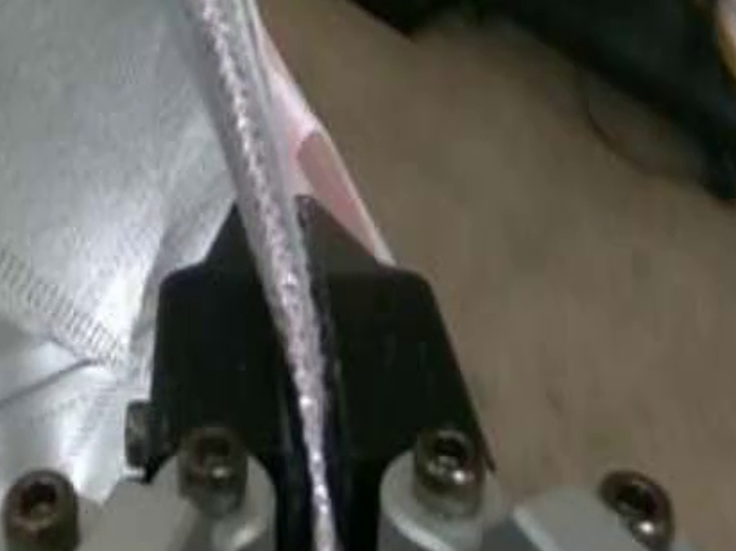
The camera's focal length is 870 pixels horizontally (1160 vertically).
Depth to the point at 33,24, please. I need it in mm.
181 millimetres.
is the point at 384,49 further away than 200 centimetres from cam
Nope.
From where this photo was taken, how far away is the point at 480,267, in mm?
866 millimetres.
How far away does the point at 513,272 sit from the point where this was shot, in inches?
34.4 inches.
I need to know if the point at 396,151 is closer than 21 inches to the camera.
Nope.
